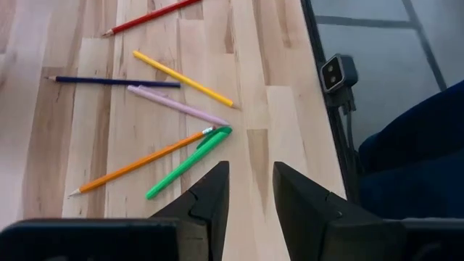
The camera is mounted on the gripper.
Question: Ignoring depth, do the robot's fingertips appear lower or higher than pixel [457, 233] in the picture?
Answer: higher

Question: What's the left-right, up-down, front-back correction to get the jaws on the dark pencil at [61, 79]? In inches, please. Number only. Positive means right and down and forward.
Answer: -9.4, -0.6, 8.5

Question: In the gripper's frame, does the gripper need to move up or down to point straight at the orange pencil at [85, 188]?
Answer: down

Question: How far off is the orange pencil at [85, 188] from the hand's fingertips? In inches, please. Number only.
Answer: 9.9

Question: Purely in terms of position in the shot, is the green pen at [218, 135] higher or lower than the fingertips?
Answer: higher

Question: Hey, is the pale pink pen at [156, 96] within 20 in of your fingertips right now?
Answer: yes

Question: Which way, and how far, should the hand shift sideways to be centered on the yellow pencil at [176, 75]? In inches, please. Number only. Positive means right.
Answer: -3.7

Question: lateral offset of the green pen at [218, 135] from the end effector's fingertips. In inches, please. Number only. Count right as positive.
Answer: -1.2

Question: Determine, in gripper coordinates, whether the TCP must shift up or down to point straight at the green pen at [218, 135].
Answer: down

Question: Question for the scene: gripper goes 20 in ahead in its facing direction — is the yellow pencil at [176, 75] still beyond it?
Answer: no

